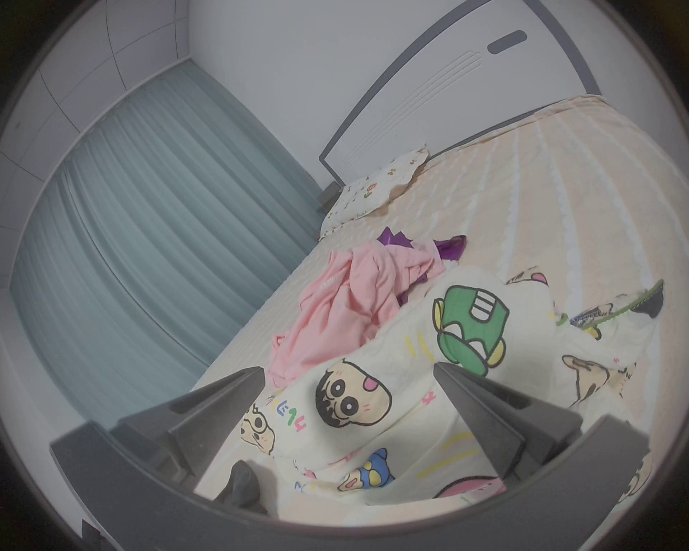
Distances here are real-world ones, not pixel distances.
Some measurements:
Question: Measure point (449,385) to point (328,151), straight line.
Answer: My estimate is 53.2 inches.

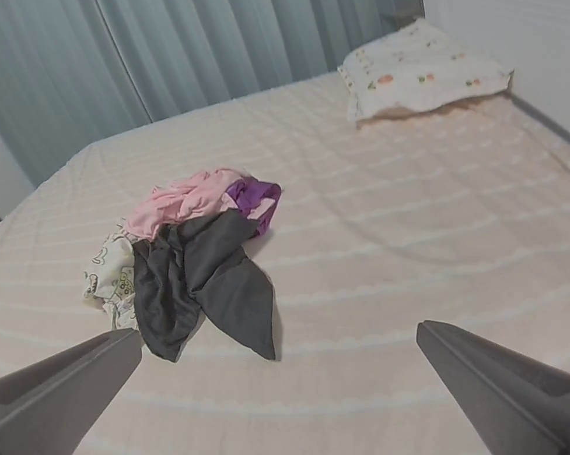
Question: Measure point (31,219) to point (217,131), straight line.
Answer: My estimate is 33.5 inches.

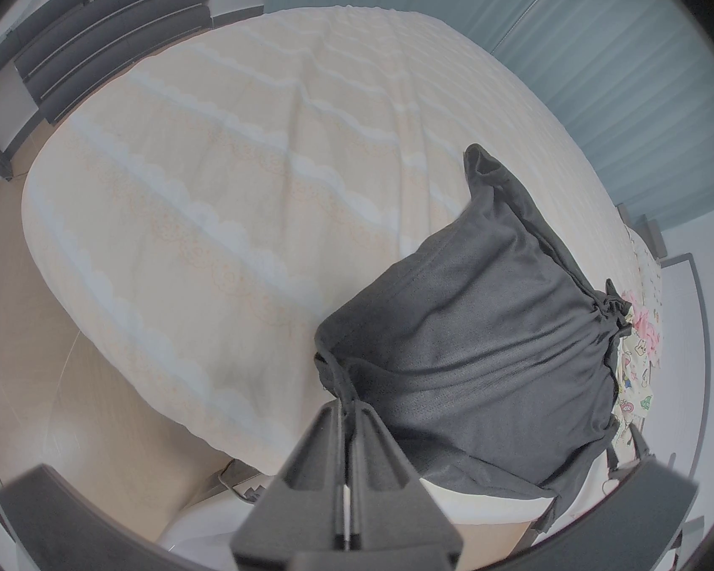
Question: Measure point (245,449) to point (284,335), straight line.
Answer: My estimate is 2.9 inches.

